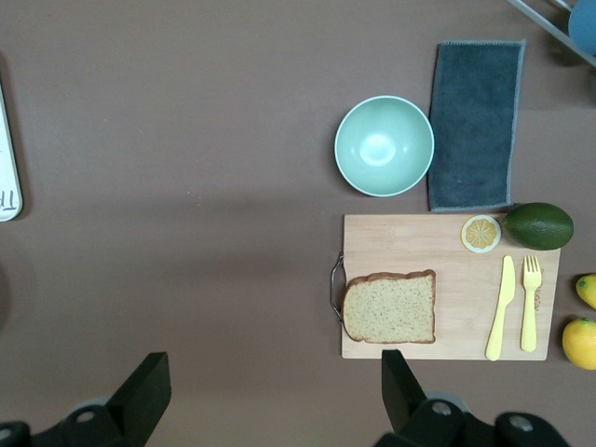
1. Is the breadth of the slice @ 387,307 smaller than 6 cm?
1) No
2) Yes
1
2. How far into the scene is the slice @ 387,307, counting from the camera?
1) 54.9 cm
2) 29.7 cm
3) 101.7 cm
1
